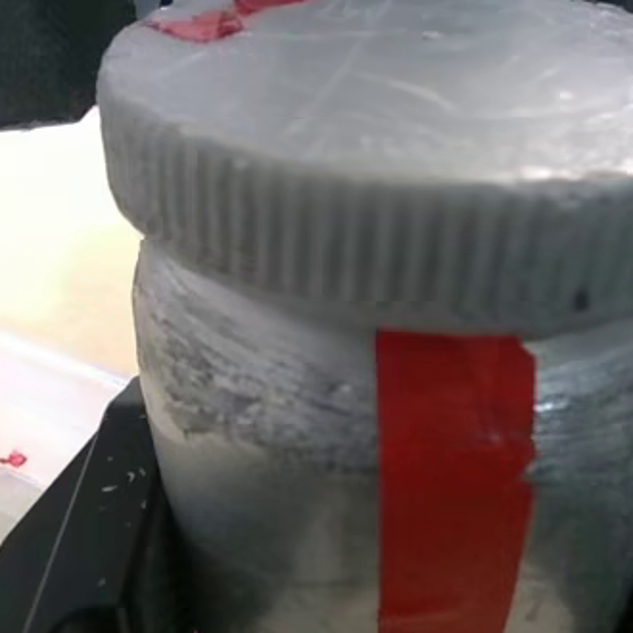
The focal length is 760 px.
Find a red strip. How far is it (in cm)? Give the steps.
Pixel: (457, 398)
Opposite edges: (381, 561), (519, 563)
Apparent size = sqrt((519 - 381)**2 + (563 - 561)**2) = 138 px
Real size ~ 1.0 cm
Distance = focal length * real size / apparent size = 760 * 1.0 / 138 = 5.5 cm
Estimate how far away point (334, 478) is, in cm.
5.4
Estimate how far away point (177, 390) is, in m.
0.059
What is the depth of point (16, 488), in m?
0.272
